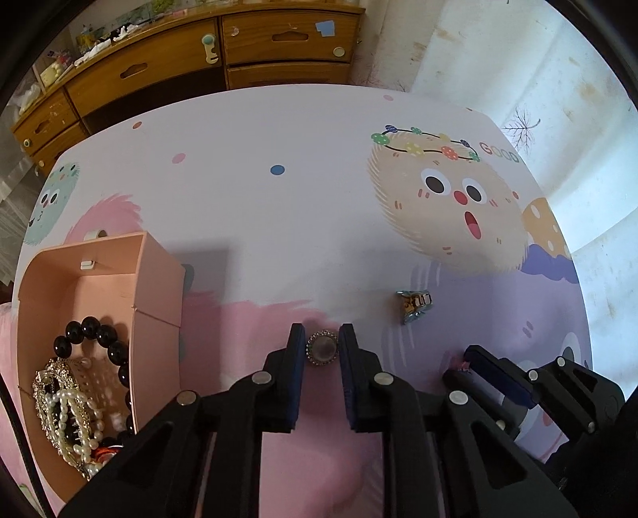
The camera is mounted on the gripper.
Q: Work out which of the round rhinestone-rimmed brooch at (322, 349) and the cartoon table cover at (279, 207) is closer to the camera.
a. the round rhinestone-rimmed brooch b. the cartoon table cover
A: a
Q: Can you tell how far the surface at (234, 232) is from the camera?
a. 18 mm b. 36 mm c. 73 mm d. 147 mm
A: d
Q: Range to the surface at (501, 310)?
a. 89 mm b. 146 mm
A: b
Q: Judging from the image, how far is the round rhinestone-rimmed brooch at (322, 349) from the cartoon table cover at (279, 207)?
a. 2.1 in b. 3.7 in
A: b
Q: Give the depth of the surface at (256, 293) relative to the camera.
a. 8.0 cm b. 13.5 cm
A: b
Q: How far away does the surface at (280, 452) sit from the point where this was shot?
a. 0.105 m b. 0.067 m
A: a
